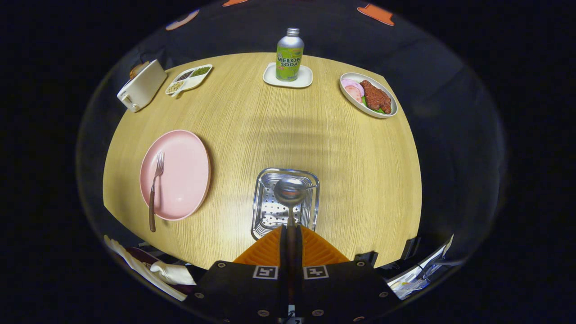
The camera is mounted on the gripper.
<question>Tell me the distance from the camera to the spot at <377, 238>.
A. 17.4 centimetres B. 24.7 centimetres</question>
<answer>B</answer>
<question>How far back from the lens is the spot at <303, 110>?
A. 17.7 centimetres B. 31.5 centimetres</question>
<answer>B</answer>
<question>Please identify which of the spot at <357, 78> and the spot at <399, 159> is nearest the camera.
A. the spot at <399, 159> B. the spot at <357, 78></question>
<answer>A</answer>
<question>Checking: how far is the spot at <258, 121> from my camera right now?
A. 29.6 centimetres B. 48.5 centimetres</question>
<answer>A</answer>
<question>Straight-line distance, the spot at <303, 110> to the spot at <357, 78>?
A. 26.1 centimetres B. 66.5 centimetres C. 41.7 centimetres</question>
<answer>A</answer>
